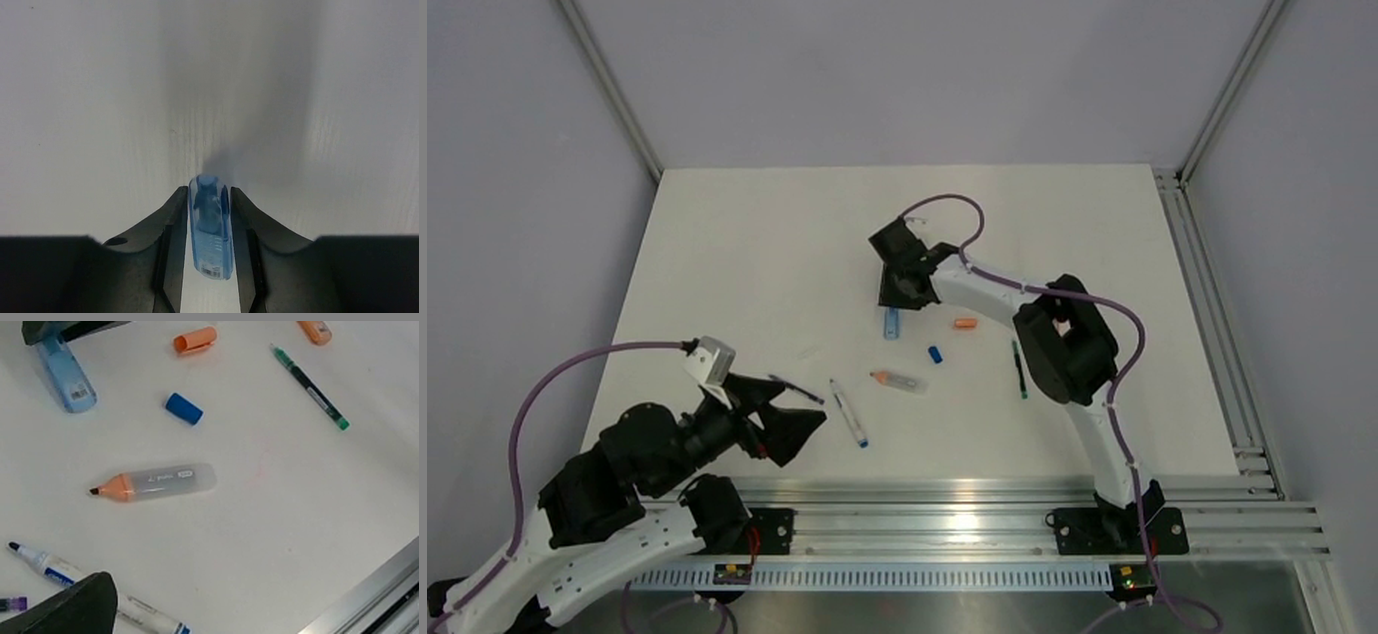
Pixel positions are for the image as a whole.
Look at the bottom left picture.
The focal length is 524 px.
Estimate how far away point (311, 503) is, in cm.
49.1
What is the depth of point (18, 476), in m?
0.386
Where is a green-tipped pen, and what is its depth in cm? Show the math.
Location: (311, 388)
Edge pixels: (273, 347), (347, 428)
Apparent span = √((347 - 273)² + (428 - 347)²) = 110 px
True span ≈ 11.9 cm
Depth = focal length · true span / apparent span = 524 · 11.9 / 110 = 56.7 cm
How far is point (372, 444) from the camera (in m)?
0.563
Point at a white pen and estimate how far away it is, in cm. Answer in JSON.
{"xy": [145, 615], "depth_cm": 36.8}
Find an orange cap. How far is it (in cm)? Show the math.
Location: (194, 339)
Edge pixels: (175, 347), (217, 335)
Apparent span = √((217 - 175)² + (347 - 335)²) = 44 px
True span ≈ 4.5 cm
Depth = focal length · true span / apparent span = 524 · 4.5 / 44 = 53.6 cm
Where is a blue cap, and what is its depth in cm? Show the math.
Location: (184, 407)
Edge pixels: (167, 399), (198, 419)
Apparent span = √((198 - 167)² + (419 - 399)²) = 37 px
True span ≈ 3.3 cm
Depth = focal length · true span / apparent span = 524 · 3.3 / 37 = 46.7 cm
